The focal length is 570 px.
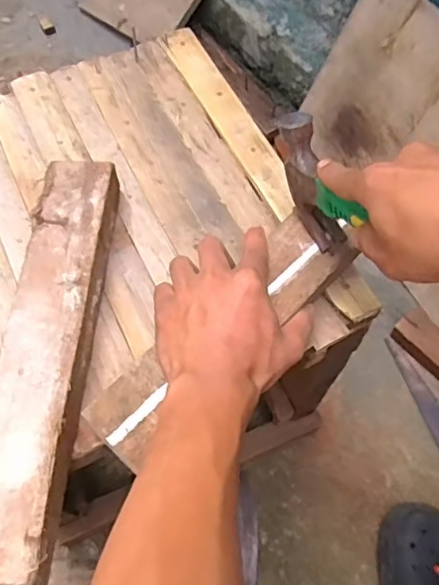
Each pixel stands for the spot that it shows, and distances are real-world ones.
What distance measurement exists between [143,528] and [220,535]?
35 millimetres

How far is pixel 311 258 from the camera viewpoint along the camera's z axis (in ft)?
1.49

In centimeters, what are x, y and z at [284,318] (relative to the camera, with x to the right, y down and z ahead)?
(4.8, 1.9, 42.7)

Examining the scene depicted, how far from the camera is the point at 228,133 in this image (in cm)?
55.9

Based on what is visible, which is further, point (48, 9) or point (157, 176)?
point (48, 9)

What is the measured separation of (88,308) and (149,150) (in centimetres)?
18.9

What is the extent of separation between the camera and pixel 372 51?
2.886ft

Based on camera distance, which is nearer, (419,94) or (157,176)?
(157,176)

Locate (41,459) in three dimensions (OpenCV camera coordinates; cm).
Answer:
(-11.9, 11.2, 38.6)

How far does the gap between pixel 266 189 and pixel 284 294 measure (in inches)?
5.23

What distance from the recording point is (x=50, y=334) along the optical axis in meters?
0.42

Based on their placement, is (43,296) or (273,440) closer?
(43,296)

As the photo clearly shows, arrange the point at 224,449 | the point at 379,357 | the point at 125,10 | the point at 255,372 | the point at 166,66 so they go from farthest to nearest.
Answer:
the point at 125,10 > the point at 379,357 > the point at 166,66 > the point at 255,372 > the point at 224,449

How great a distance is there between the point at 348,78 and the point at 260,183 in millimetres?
497

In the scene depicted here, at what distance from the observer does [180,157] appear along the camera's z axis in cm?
54.7

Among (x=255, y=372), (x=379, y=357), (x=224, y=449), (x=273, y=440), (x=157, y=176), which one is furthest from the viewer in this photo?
(x=379, y=357)

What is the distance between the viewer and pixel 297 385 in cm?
73.0

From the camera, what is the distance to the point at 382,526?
755 millimetres

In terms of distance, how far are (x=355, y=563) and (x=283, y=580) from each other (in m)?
0.10

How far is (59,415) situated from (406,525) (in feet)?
1.69

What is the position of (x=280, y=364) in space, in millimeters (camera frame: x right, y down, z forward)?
(41, 49, 391)

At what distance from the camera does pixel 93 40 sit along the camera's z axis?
1.14 metres

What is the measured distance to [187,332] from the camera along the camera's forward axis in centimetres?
38.5
